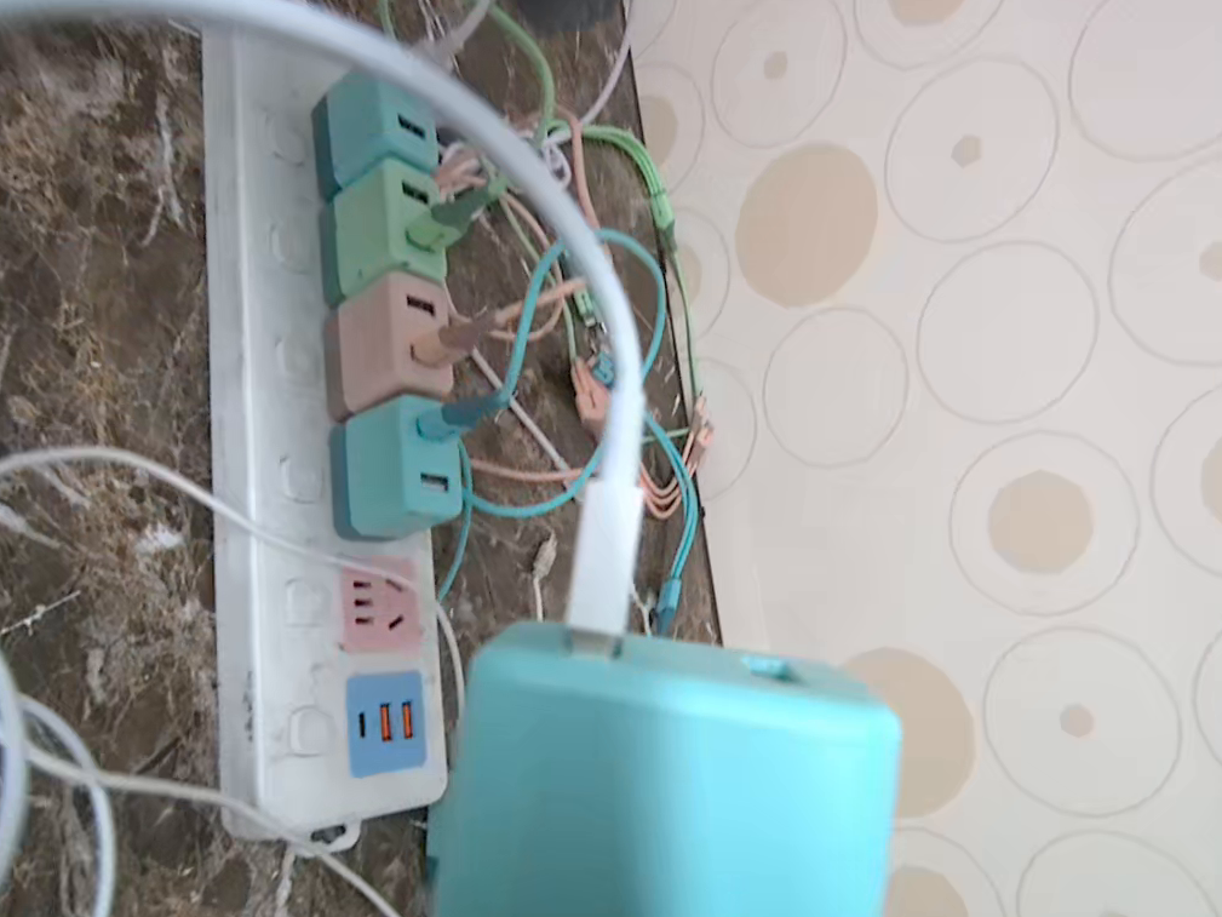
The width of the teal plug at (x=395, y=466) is 46 mm.
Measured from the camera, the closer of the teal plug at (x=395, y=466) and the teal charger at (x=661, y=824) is the teal charger.
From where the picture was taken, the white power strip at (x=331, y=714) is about 287 mm away.
